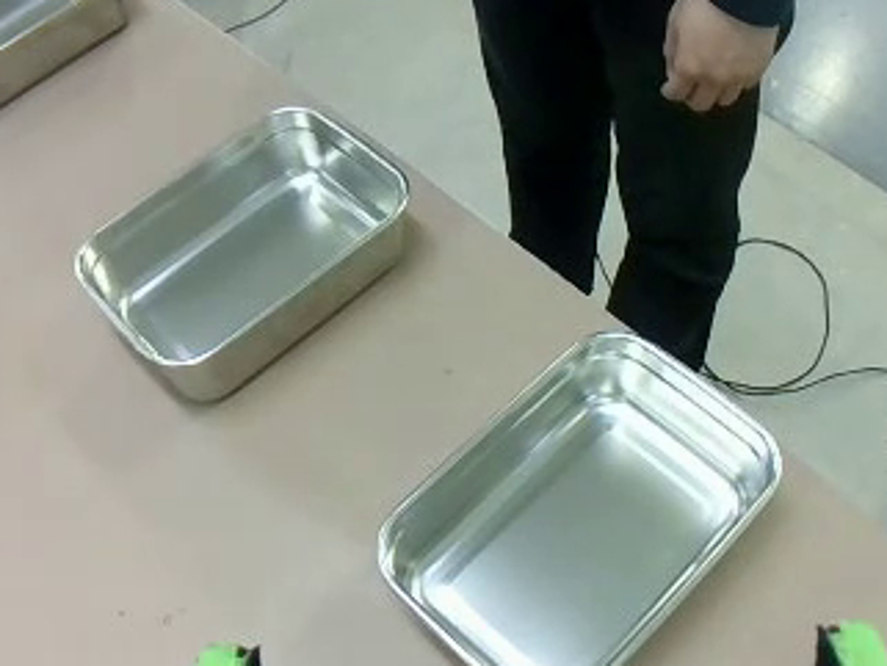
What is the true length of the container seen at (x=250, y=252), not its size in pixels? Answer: ~19.1 centimeters
